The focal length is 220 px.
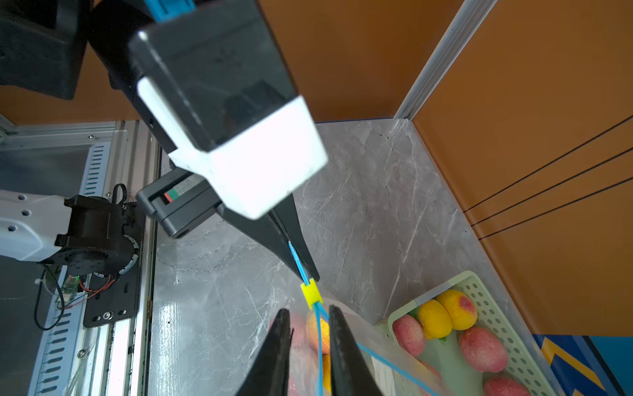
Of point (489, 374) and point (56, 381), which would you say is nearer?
point (56, 381)

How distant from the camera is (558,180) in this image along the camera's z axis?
41.4 cm

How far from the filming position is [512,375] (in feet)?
1.277

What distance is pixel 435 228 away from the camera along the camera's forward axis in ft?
1.778

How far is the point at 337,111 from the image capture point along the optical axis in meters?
0.675

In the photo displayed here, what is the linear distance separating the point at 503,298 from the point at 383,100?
0.560 m

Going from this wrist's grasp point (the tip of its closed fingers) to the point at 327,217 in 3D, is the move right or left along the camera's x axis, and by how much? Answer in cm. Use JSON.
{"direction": "right", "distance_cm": 3.9}

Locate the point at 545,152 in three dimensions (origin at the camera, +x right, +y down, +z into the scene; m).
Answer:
(0.455, -0.073, 0.427)

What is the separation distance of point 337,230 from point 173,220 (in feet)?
1.342

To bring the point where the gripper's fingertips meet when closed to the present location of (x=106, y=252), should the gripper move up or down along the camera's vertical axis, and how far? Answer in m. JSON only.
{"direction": "down", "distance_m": 0.027}

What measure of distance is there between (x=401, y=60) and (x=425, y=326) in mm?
578

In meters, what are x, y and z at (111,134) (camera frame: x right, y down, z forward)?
(-0.454, -0.126, 0.509)

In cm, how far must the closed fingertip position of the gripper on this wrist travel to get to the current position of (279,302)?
34.8

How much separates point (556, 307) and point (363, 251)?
0.387 meters

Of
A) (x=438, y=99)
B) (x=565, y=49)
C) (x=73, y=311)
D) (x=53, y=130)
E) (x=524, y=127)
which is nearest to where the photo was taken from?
(x=73, y=311)

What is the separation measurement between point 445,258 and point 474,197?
18.5cm

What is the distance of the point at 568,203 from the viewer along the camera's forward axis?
0.407 m

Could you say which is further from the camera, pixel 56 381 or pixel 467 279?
pixel 467 279

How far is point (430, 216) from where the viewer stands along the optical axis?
0.556 m

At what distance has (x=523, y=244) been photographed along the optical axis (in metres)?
0.483

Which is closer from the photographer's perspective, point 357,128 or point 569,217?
point 569,217

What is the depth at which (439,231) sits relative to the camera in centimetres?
54.0

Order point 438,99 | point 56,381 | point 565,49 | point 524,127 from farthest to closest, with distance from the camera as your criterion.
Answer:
point 438,99 > point 524,127 > point 565,49 > point 56,381

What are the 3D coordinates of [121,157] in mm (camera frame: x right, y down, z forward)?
(-414, -73, 487)

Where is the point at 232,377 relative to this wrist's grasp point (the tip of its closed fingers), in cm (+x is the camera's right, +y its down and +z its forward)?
(-12.2, 22.0, 25.6)

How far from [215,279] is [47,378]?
0.788ft

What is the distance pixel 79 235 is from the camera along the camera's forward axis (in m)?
0.282
